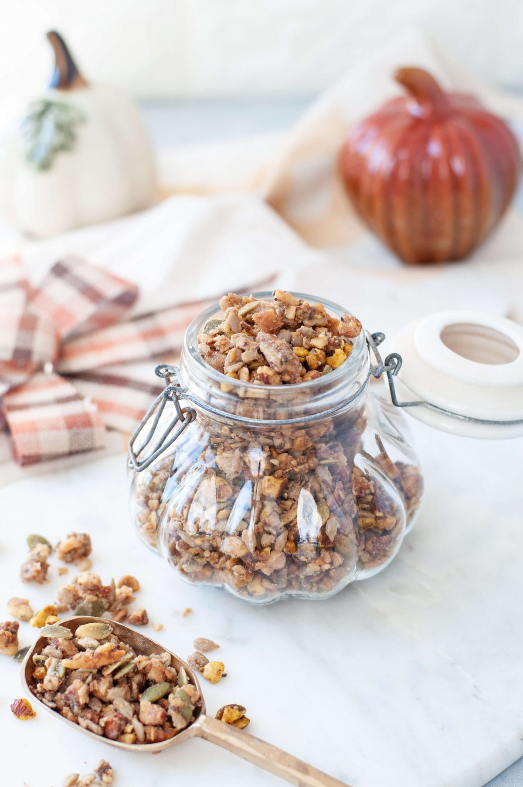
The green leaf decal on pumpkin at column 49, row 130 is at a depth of 0.644m.
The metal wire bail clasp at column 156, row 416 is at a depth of 0.414m.
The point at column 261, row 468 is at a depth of 0.389m.
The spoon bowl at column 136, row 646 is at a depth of 0.396m.
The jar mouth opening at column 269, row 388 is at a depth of 0.374m.
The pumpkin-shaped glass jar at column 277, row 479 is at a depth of 0.387m.
